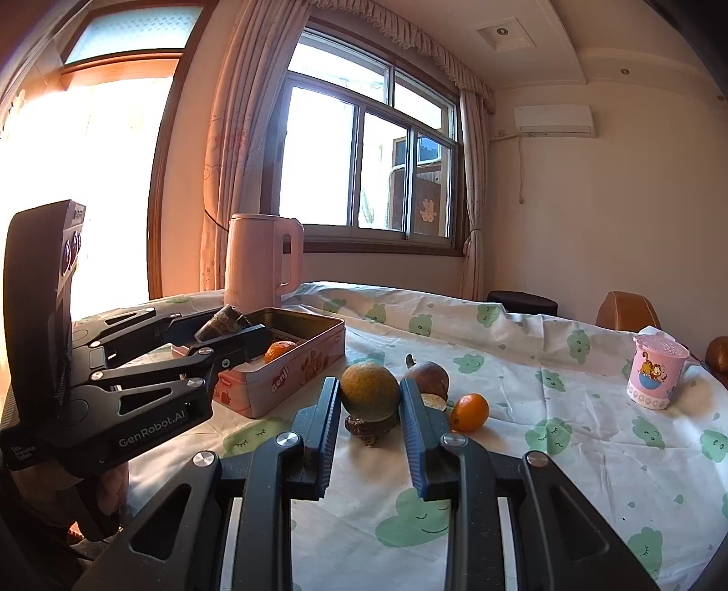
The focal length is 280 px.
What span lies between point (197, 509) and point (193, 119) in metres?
1.411

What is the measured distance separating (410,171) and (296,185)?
3.015 feet

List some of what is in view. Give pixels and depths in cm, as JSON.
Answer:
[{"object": "round brownish-green fruit", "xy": [369, 391], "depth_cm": 10.5}]

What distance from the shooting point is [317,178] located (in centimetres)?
146.9

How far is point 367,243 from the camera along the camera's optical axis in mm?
1682

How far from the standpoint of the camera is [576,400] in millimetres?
263

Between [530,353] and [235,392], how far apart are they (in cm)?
41.3

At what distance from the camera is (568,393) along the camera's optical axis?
281mm

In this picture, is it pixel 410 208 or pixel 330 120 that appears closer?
pixel 330 120

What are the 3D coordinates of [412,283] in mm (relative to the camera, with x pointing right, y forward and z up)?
(333, 2027, 220)

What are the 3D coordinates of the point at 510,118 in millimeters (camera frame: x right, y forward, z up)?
(1418, 1995, 1928)

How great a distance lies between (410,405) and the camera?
0.317ft

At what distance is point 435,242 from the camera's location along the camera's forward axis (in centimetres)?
222.4

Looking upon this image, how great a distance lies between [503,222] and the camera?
2331 mm

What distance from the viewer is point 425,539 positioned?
0.122m

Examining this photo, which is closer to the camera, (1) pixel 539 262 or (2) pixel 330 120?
(2) pixel 330 120

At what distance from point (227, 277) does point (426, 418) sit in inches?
23.05

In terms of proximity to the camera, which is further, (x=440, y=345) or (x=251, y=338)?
(x=440, y=345)
